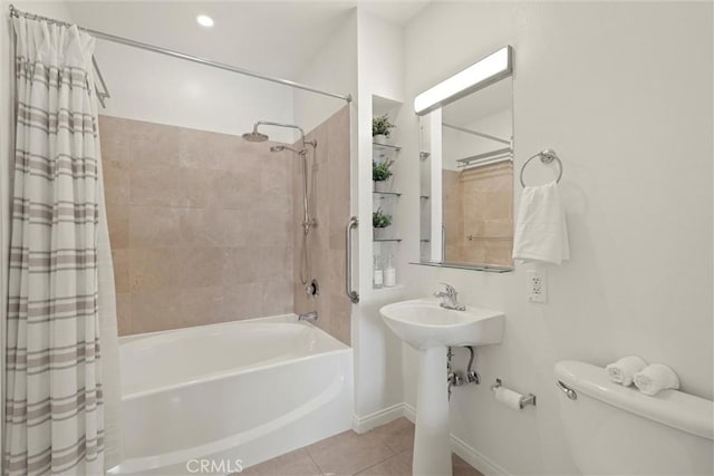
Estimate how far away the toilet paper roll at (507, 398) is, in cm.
143.2
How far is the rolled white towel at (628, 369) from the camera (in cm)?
102.9
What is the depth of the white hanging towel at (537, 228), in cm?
126.3
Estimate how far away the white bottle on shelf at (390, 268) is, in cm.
215.0
